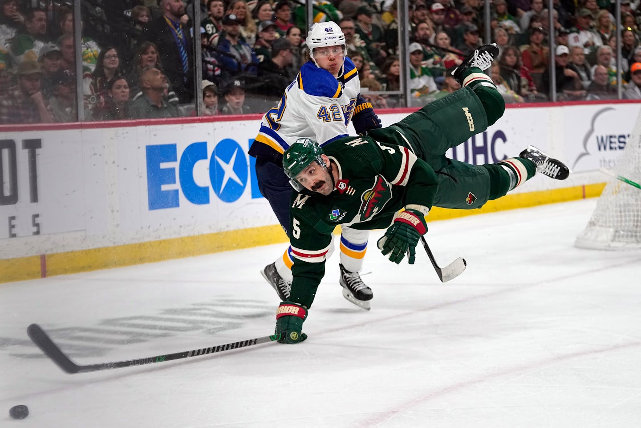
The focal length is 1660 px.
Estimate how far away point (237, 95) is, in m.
12.070
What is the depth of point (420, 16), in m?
14.789
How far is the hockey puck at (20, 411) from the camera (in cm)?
473.0
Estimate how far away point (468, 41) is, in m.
15.687
